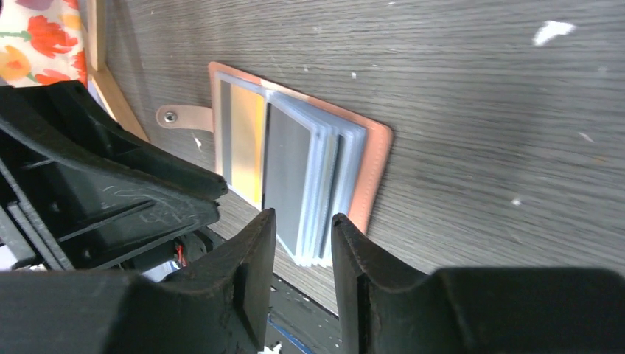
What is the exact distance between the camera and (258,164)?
228 millimetres

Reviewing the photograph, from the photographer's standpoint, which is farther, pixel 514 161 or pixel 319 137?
pixel 319 137

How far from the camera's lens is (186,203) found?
0.179 meters

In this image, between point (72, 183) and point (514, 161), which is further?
point (72, 183)

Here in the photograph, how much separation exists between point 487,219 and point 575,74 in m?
0.064

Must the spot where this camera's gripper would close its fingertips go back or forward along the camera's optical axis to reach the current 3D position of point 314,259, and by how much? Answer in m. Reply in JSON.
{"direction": "forward", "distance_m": 0.055}

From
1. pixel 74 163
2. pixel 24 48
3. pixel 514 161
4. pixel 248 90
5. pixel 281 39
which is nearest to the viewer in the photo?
pixel 514 161

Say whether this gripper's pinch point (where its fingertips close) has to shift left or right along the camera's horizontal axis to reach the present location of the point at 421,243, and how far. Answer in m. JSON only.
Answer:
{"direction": "right", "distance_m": 0.062}

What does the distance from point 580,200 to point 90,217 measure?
22.5cm

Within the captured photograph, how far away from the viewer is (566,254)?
0.402ft

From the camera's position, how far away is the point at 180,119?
0.280m

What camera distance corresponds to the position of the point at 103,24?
0.379 meters

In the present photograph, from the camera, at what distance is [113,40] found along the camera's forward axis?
38.2 cm

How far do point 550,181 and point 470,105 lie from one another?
4.1cm

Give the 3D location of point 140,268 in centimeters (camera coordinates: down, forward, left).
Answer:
(10.1, 36.7, 19.5)

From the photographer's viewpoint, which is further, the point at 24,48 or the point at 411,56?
the point at 24,48

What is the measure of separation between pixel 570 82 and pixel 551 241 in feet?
0.198

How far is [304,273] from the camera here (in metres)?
0.252

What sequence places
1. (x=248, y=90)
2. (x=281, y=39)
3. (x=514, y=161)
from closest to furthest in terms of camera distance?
(x=514, y=161) < (x=281, y=39) < (x=248, y=90)

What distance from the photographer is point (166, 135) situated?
35.8cm

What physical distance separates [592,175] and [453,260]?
6.8 cm

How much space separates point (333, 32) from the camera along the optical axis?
0.544 ft

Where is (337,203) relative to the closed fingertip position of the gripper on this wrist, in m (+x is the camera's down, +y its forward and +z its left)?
(-0.005, 0.033, -0.019)

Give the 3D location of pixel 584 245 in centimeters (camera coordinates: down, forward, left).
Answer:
(2.4, 11.8, -10.3)

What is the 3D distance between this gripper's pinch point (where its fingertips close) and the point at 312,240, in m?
0.051

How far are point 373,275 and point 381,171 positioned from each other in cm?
10.1

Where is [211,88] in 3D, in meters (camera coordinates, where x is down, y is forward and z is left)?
(-0.075, 0.259, 0.079)
